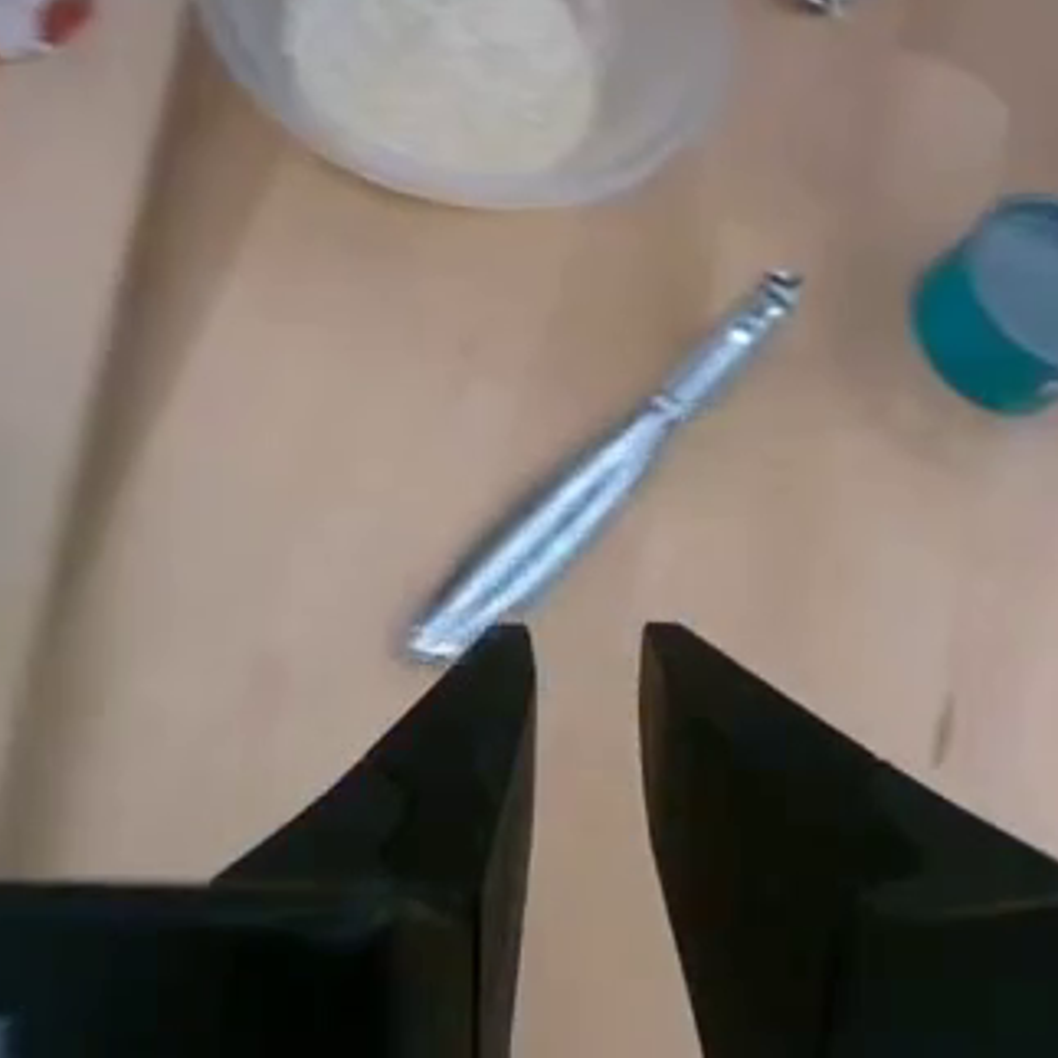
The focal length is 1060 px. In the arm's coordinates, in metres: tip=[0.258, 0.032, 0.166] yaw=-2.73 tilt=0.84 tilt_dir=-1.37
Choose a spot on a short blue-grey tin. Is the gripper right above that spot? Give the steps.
Short blue-grey tin: pixel (1030, 316)
Spot straight below the gripper: (372, 861)
Gap right in the picture: about 0.195 m
Gap up in the picture: about 0.162 m
Picture right, in the arm's axes = (cos(yaw), sin(yaw)) = (cos(-2.73), sin(-2.73)) = (-0.916, -0.400)
Picture up, in the arm's axes = (-sin(yaw), cos(yaw)) = (0.400, -0.916)
Move = gap right * picture right + gap up * picture up = 0.195 * (-0.916, -0.400) + 0.162 * (0.400, -0.916) = (-0.114, -0.226) m
New position = tip + move = (0.258, 0.032) + (-0.114, -0.226) = (0.144, -0.194) m
Length of the move = sqrt((-0.114)^2 + (-0.226)^2) = 0.253 m
Lined up (within 0.02 m)? 0.253 >= 0.02, so no
